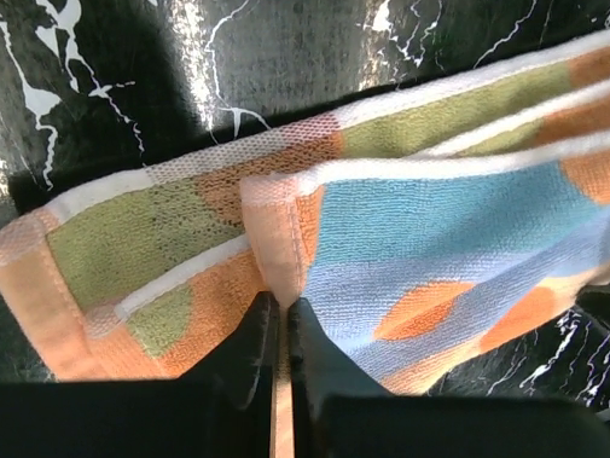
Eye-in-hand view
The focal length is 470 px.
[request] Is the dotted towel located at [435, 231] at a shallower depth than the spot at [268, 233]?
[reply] Nope
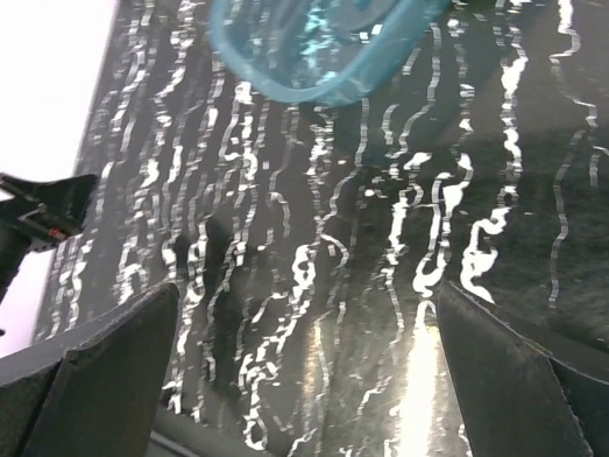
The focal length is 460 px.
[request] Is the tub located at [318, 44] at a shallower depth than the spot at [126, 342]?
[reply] Nope
